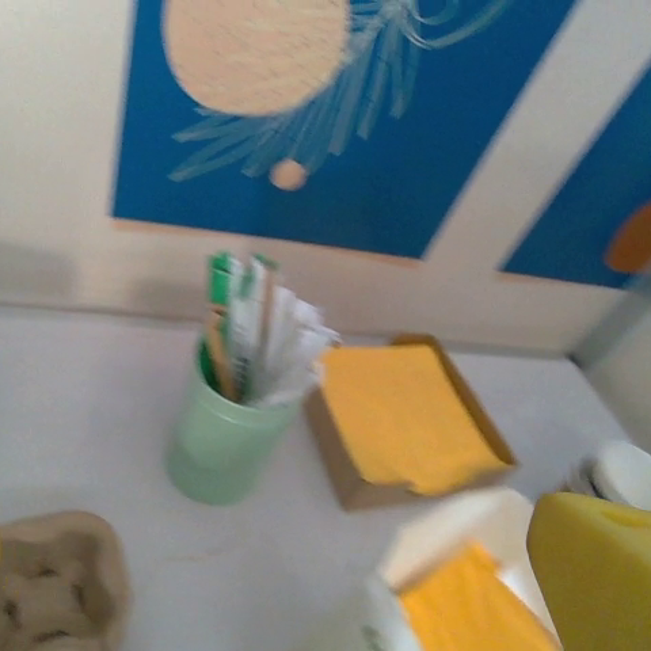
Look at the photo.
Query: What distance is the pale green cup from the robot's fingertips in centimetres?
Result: 37.0 cm
